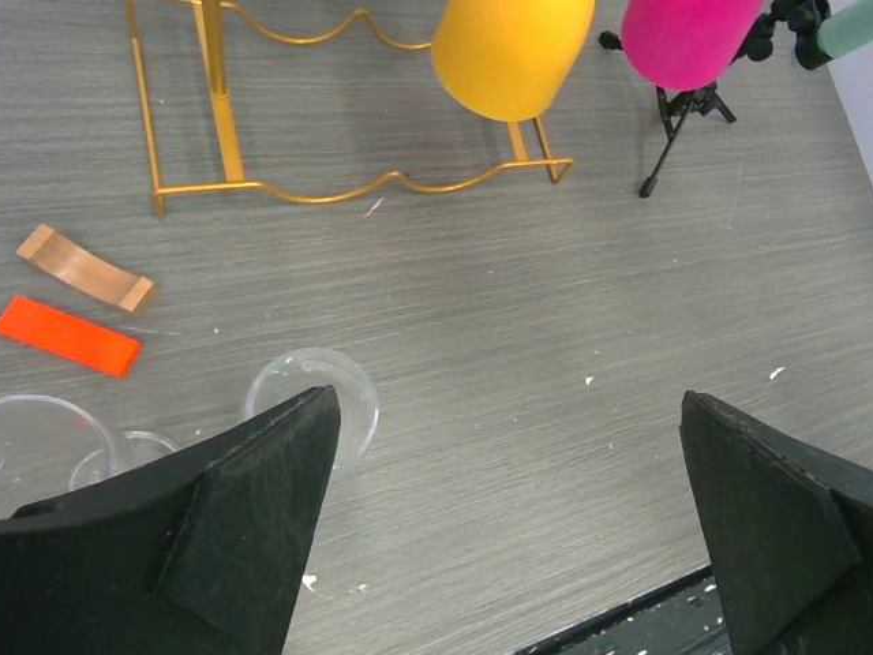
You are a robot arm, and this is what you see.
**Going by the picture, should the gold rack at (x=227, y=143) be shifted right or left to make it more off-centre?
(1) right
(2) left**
2

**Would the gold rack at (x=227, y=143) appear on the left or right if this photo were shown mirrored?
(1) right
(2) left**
1

